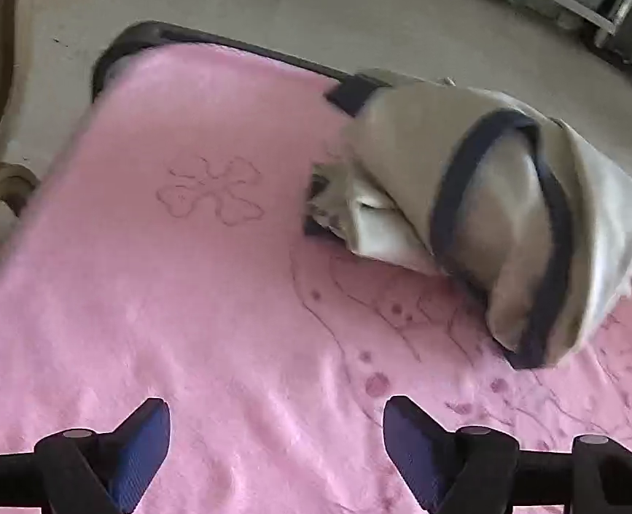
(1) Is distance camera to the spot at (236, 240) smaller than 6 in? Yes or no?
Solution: no
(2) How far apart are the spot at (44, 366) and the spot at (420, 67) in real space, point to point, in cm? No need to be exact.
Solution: As the crow flies, the spot at (44, 366) to the spot at (420, 67) is 138 cm.
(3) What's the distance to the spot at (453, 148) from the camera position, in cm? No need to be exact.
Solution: The spot at (453, 148) lies at roughly 30 cm from the camera.
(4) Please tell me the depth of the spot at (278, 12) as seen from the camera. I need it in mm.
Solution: The distance between the lens and the spot at (278, 12) is 1382 mm.
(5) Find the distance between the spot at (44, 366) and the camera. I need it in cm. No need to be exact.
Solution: From where the picture was taken, the spot at (44, 366) is about 24 cm away.
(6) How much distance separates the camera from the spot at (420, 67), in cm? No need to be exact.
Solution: The z-distance from the camera to the spot at (420, 67) is 142 cm.
